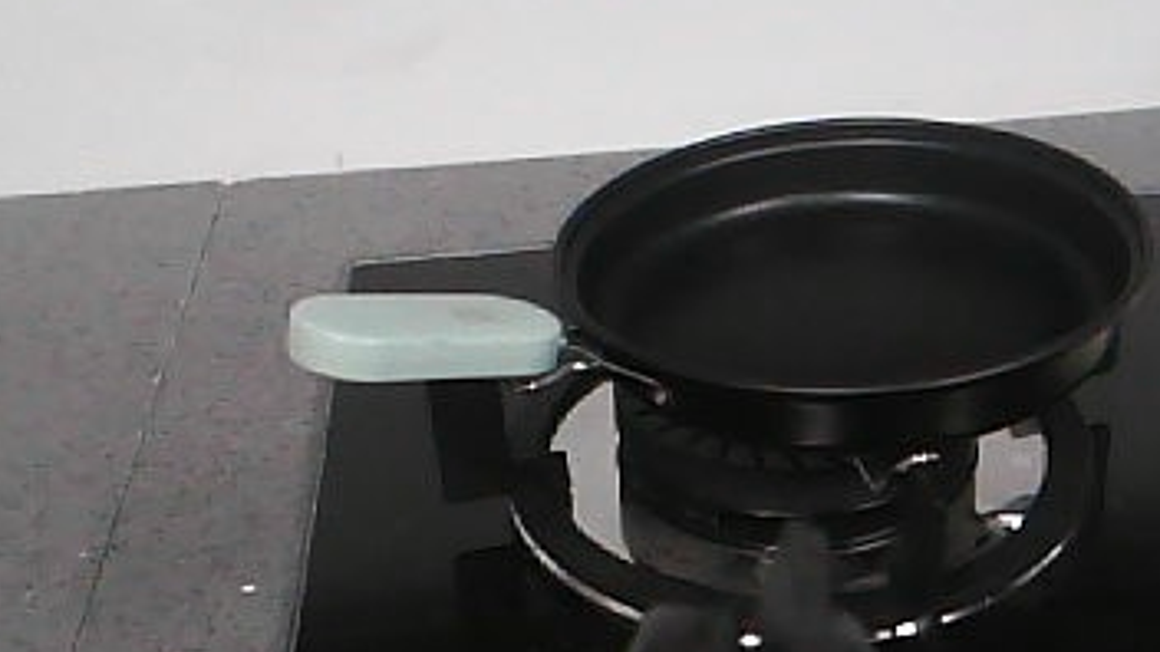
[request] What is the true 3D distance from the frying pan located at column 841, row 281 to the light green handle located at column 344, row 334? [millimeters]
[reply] Close to 180 mm.
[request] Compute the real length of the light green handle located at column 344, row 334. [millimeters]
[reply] It's 63 mm long.
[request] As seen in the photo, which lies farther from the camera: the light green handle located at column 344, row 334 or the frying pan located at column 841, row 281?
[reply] I think the frying pan.
